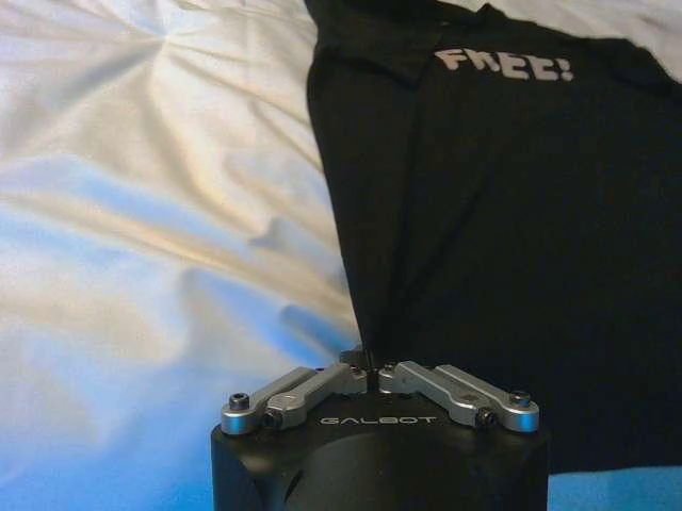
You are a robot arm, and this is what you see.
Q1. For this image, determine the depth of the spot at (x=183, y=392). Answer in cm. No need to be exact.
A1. Depth: 20 cm.

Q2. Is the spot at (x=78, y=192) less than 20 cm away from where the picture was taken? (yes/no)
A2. No.

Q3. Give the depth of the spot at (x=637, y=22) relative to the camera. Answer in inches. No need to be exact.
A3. 31 in.

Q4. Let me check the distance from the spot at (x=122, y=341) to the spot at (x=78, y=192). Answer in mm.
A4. I'd say 107 mm.

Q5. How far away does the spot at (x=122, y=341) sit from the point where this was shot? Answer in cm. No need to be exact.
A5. Depth: 21 cm.

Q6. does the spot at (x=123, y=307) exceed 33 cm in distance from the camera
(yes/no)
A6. No.

